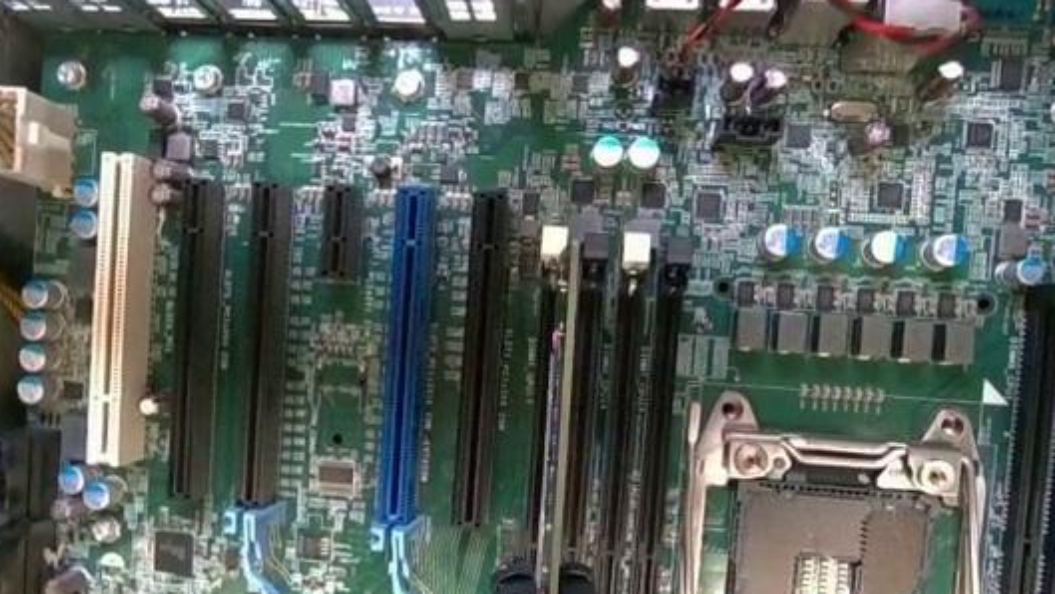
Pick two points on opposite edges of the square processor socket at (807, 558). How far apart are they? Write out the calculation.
True size: about 7.5 cm
Edges: (686, 549), (976, 571)
Apparent size = sqrt((976 - 686)^2 + (571 - 549)^2) = 291 px
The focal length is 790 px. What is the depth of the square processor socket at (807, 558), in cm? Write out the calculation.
Distance = focal length * true size / apparent size = 790 * 7.5 / 291 = 20.4 cm
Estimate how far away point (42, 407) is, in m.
0.231
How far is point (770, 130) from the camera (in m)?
0.200
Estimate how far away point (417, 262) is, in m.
0.209
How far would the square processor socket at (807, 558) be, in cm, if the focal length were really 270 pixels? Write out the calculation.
Distance = focal length * true size / apparent size = 270 * 7.5 / 291 = 7.0 cm
